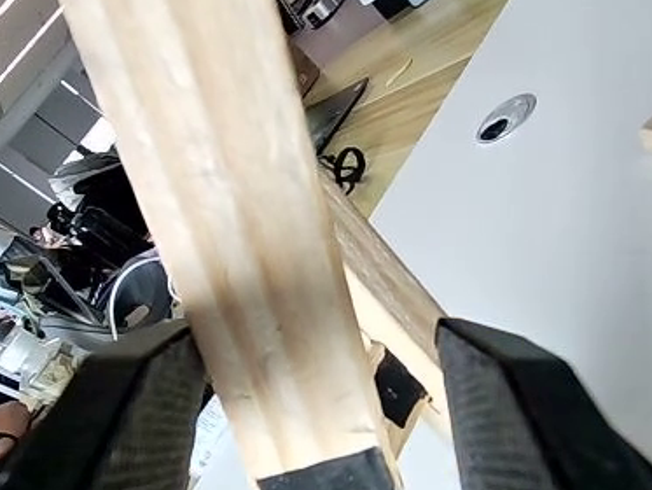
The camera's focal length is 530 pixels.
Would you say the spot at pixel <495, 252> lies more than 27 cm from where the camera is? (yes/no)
yes
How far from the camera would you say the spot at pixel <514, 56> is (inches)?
about 23.0 in
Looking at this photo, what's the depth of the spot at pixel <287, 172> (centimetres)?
about 8.7 cm
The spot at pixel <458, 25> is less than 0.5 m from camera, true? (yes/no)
no
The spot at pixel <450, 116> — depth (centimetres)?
about 61.0 cm
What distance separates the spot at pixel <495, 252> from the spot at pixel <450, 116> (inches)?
about 10.1 in
